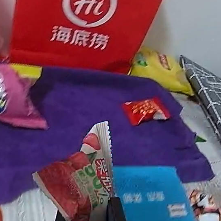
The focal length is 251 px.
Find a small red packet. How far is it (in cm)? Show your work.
Location: (144, 111)
Opposite edges: (125, 114), (164, 107)
Size in pixels = √((164 - 125)² + (114 - 107)²) = 40 px
Physical size ≈ 7.1 cm
Distance from the camera = focal length × physical size / size in pixels = 251 × 7.1 / 40 = 44.6 cm
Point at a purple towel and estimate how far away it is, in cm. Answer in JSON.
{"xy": [68, 140], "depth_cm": 35.2}
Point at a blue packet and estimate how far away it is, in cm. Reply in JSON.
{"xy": [152, 198], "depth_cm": 25.3}
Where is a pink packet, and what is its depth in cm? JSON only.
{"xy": [7, 98], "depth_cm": 30.0}
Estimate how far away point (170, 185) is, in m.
0.274
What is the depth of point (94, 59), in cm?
42.8
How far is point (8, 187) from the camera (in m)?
0.256
